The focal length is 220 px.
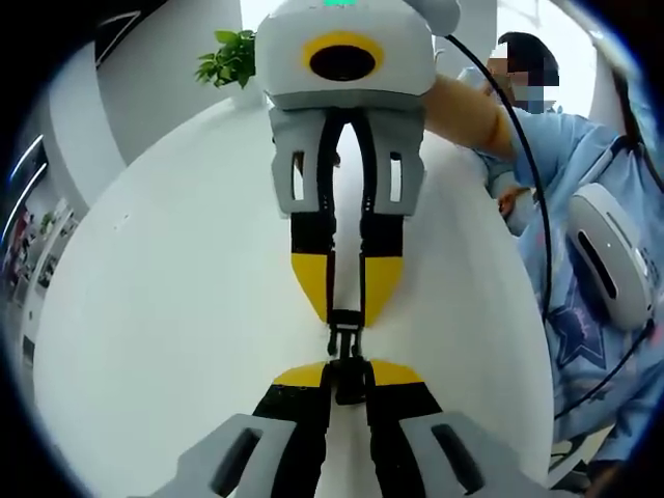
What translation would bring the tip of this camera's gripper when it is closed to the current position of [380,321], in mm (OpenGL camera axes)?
(28, 9, -19)

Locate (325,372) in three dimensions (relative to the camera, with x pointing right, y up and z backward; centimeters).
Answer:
(-0.8, -5.4, -9.5)

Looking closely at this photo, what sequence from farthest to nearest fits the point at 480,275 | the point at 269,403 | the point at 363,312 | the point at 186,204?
the point at 186,204, the point at 480,275, the point at 363,312, the point at 269,403

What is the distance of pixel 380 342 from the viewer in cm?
13.4

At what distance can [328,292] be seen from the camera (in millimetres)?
134

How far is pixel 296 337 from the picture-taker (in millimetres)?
139

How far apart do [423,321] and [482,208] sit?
0.535ft

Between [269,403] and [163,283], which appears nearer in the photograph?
[269,403]

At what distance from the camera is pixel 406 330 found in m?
0.138

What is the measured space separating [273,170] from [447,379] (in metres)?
0.171

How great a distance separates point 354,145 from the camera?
30.9 cm

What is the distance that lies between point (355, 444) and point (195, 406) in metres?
0.113

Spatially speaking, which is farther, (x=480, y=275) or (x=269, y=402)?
(x=480, y=275)

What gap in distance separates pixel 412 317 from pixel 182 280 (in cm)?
20.6

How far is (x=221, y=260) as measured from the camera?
0.599 ft

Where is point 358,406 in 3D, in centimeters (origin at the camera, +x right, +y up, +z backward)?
(1.0, -8.7, -11.0)

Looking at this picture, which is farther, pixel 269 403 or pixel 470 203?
pixel 470 203

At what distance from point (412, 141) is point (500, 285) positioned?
138 mm

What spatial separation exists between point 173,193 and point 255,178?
16.8cm

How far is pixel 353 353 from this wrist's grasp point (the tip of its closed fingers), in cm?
1.5

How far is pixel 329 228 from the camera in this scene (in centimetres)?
12.6

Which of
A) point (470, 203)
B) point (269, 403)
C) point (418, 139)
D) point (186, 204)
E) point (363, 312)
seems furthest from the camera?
point (186, 204)

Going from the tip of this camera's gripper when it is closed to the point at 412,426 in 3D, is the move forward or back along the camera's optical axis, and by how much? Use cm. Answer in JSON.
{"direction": "back", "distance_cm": 7.4}

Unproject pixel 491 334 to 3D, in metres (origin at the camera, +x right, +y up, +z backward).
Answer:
(0.110, -0.055, -0.128)

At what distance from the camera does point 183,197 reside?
264 millimetres

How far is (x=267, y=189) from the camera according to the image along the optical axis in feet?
0.810

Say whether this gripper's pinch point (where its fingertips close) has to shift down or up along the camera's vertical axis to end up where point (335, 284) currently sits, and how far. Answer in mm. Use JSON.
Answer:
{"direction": "up", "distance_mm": 32}
